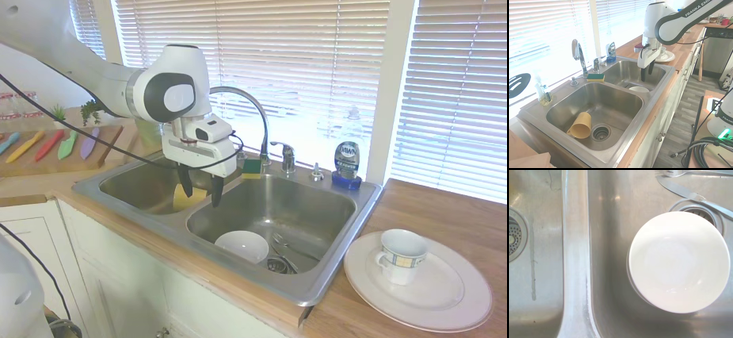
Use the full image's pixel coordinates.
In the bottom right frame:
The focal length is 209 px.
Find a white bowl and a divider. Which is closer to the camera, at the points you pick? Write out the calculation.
White bowl: at (678, 261), depth ≈ 34.1 cm
Divider: at (576, 258), depth ≈ 23.2 cm
Comparison: 23.2 < 34.1
Closer to the camera: divider
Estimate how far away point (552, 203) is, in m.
0.413
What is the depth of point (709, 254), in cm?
33.2
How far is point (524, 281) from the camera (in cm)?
40.7
